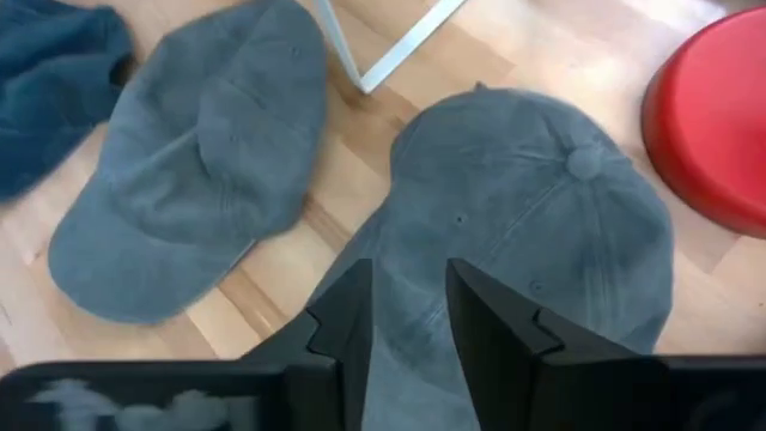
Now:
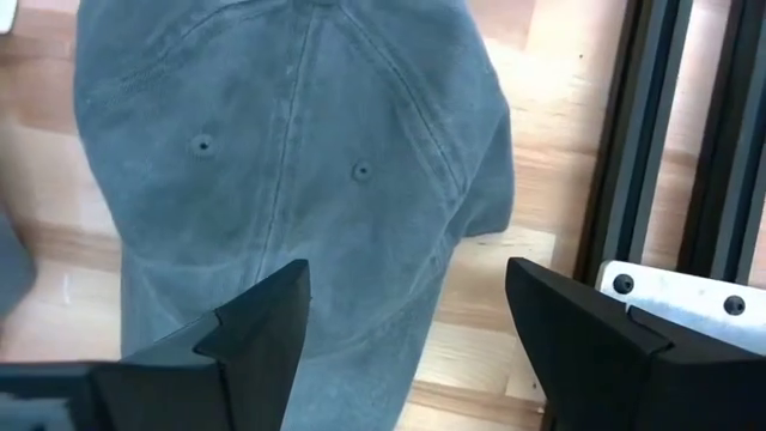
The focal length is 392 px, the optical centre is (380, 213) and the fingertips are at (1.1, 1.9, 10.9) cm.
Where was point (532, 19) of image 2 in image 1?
[723, 256]
